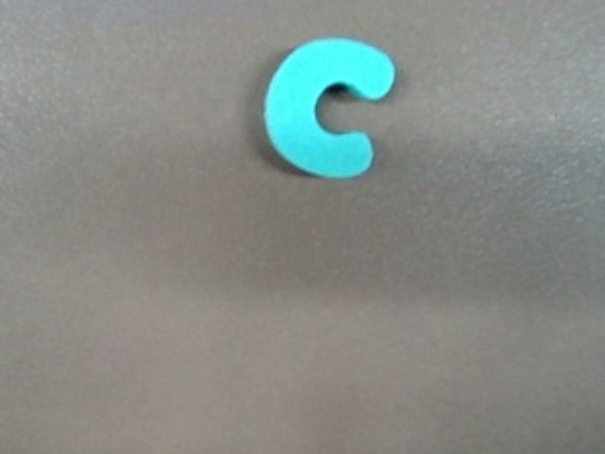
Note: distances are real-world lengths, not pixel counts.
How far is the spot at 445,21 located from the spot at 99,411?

approx 10.4 cm

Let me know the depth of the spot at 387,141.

14.7 cm.

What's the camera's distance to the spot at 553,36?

About 14.9 cm from the camera.

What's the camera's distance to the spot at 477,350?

15.4 cm.

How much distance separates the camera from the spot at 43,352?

About 14.5 cm from the camera.

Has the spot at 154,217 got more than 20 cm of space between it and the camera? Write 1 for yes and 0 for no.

0

